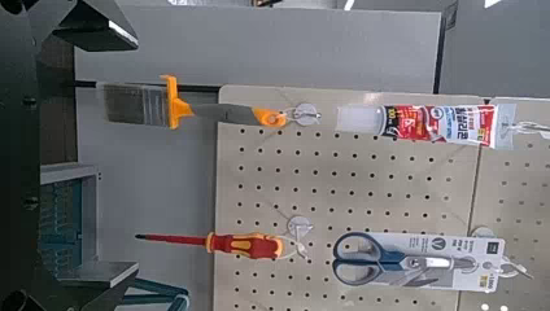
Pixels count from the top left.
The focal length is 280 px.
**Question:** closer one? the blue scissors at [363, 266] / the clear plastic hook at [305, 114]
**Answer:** the blue scissors

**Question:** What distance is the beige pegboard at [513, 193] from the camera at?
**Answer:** 42.5 centimeters

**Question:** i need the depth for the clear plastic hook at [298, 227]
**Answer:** 44.2 centimeters

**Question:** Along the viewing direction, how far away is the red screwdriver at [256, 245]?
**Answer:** 36.1 centimeters

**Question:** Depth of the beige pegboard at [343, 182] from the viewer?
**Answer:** 43.5 centimeters

